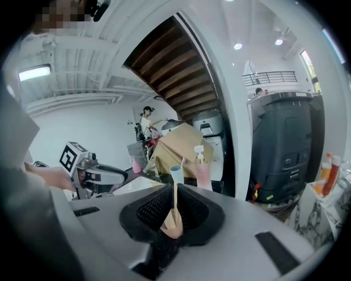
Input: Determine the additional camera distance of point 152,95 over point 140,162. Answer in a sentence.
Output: Relative to point 140,162, point 152,95 is further back by 1.53 m.
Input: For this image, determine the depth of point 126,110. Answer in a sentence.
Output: The distance between the lens and point 126,110 is 2.51 m.
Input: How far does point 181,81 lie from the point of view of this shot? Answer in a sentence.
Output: The image puts point 181,81 at a depth of 1.62 m.
